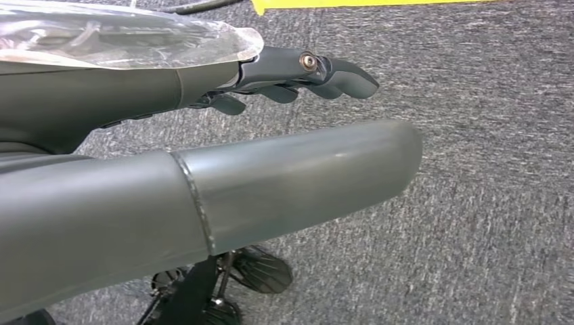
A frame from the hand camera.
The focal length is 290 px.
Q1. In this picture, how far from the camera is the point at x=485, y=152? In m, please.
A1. Around 0.61 metres.

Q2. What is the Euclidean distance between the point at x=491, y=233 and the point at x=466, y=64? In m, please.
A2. About 0.36 metres, straight-line.

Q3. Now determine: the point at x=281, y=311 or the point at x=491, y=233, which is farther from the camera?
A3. The point at x=281, y=311 is further.

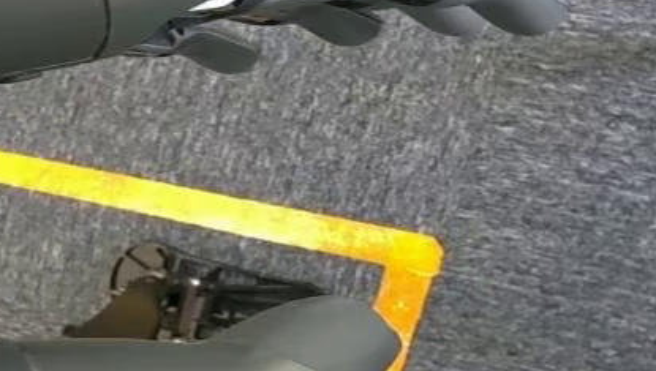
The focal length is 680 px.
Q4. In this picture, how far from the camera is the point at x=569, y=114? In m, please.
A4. Around 0.68 metres.

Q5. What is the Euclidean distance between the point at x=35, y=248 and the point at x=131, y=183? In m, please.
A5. About 0.15 metres, straight-line.

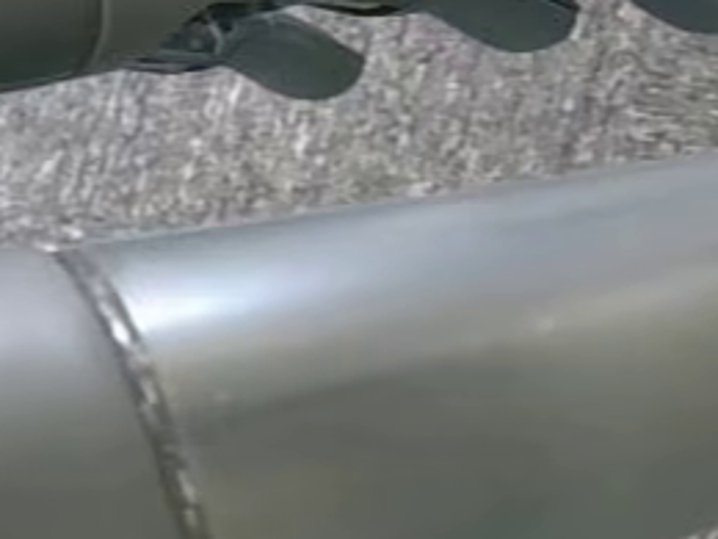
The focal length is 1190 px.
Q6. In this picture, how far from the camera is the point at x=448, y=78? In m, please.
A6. Around 0.70 metres.

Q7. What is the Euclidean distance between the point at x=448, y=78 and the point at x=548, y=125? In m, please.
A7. About 0.07 metres, straight-line.

